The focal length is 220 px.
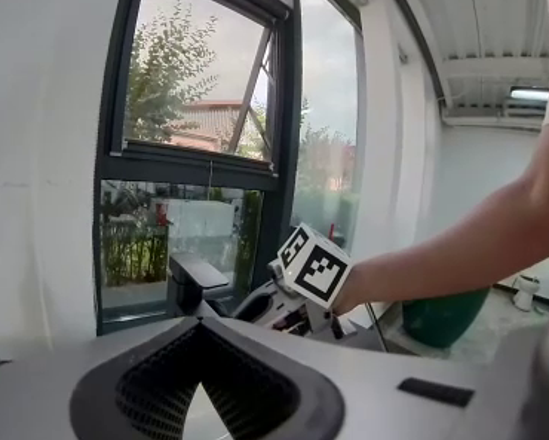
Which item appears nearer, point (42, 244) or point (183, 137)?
point (42, 244)

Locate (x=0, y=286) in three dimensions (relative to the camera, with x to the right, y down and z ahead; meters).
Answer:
(-0.429, 0.122, 0.180)

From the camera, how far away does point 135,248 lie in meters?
0.771

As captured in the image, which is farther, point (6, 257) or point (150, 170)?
point (150, 170)

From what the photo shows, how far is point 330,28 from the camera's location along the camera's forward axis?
1.425 metres

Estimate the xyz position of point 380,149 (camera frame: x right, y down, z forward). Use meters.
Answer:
(0.719, -0.450, 1.484)

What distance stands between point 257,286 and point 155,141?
0.817 m

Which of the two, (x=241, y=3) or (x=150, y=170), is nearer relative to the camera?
(x=150, y=170)

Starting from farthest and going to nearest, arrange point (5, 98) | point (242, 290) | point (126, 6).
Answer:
point (242, 290), point (126, 6), point (5, 98)

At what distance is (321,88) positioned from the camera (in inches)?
55.14

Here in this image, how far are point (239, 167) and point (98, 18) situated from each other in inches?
25.49

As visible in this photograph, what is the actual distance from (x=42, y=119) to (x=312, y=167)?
55.00 inches

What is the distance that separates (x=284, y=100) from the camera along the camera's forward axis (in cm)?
95.8

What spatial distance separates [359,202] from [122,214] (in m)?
1.457

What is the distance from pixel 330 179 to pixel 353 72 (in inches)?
38.57

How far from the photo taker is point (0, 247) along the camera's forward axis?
17.8cm

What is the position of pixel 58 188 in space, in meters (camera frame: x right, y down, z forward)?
(-0.331, -0.050, 0.240)

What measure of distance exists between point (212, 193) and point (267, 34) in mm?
832

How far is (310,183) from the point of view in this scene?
147.7 centimetres

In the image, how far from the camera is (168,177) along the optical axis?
2.080ft

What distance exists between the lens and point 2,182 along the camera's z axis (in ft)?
0.554

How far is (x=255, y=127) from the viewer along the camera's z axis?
3.178 ft

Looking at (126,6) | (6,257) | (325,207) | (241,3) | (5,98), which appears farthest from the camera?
(325,207)
